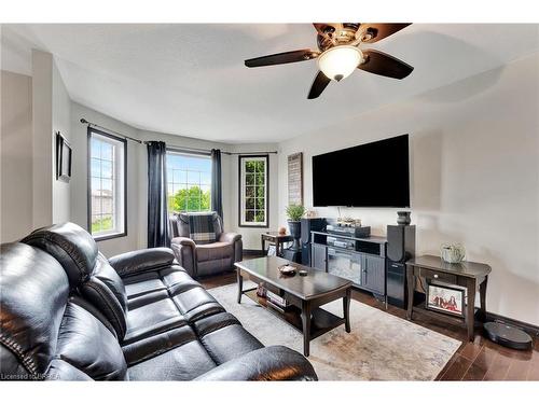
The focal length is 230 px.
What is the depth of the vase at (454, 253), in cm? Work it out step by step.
Edge pixels: (440, 253), (465, 253)
Physical size ≈ 23.0 cm
Apparent size = 465 - 440 = 25 px
Distance from the camera = focal length * physical size / apparent size = 230 * 23.0 / 25 = 211.6 cm
